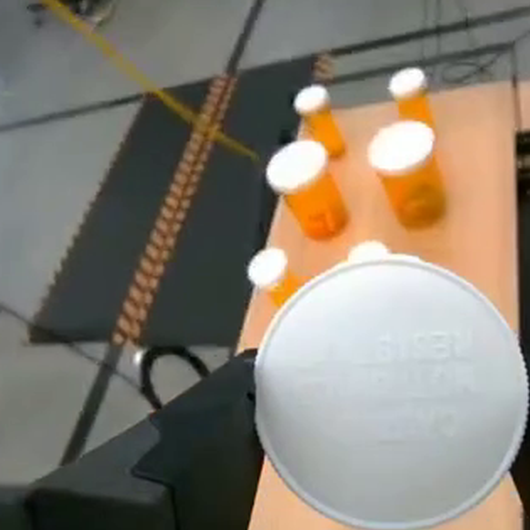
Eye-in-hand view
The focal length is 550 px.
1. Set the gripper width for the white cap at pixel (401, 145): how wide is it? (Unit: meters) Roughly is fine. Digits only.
0.04
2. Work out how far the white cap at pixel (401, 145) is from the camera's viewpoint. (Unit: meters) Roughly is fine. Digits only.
0.37
